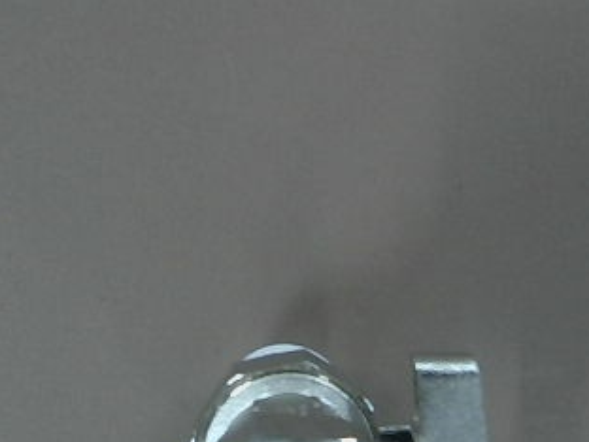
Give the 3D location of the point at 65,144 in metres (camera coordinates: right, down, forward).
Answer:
(-0.058, -0.019, 0.221)

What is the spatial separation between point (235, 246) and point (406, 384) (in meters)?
0.058

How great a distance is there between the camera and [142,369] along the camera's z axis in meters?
0.230

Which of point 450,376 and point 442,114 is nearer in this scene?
point 450,376

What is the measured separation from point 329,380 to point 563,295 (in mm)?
65

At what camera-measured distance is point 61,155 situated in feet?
0.727

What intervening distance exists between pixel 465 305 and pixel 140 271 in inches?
3.34

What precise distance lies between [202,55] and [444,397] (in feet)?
0.332

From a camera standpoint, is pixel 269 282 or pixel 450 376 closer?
pixel 450 376

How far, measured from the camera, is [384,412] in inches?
9.20

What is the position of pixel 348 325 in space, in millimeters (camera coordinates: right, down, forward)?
(14, 27, 230)

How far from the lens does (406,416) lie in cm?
23.4

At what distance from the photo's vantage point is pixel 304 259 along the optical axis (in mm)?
228

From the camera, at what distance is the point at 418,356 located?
0.756 ft

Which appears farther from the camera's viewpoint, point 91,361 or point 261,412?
point 91,361

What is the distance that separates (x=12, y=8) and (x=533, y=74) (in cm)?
13.3

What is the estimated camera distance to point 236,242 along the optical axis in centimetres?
22.6

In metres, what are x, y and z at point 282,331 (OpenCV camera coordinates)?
(-0.003, 0.029, 0.230)

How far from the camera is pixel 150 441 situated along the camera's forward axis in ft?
0.763

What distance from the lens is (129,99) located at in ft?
0.723
